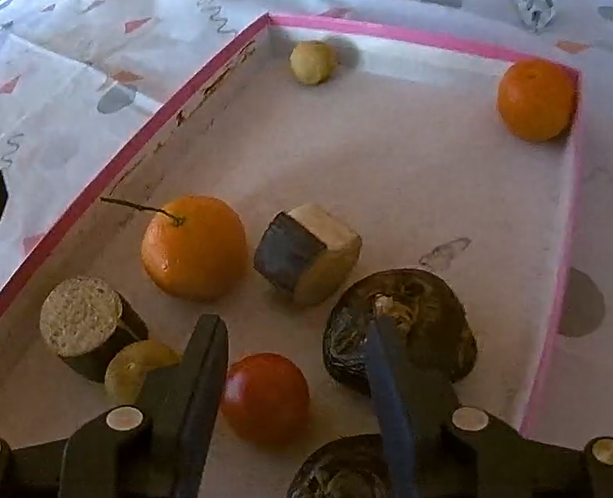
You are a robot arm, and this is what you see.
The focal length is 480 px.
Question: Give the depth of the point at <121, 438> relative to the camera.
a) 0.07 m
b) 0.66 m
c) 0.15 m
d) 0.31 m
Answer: a) 0.07 m

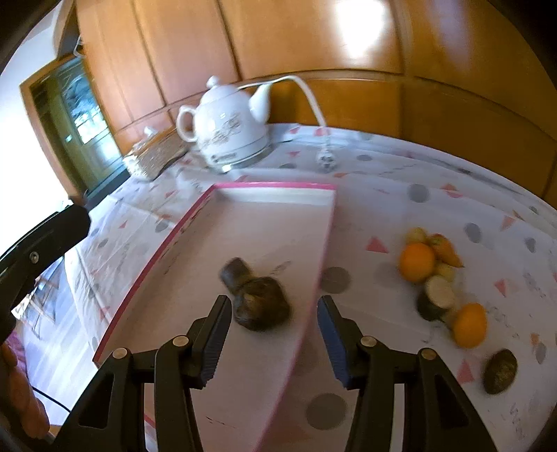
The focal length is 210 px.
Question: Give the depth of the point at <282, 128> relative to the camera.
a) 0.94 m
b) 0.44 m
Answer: b) 0.44 m

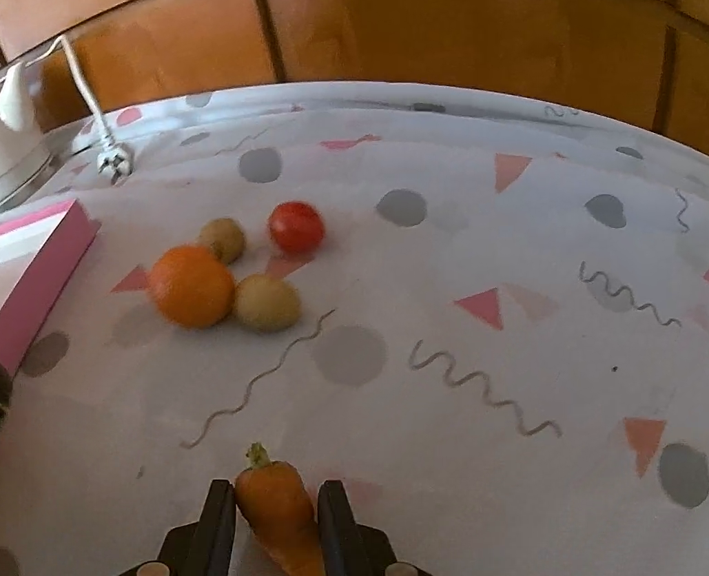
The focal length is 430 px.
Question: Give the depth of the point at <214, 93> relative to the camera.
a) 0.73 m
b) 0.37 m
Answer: b) 0.37 m

